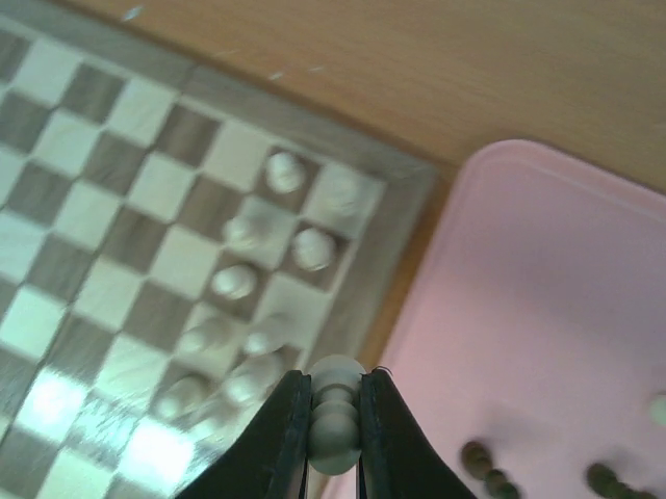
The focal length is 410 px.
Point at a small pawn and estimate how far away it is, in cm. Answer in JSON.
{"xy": [285, 176], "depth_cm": 20.8}
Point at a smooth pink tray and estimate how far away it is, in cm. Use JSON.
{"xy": [528, 345], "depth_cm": 22.6}
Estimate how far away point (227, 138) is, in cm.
21.7
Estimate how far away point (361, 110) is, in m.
0.244
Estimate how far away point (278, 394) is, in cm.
7.8
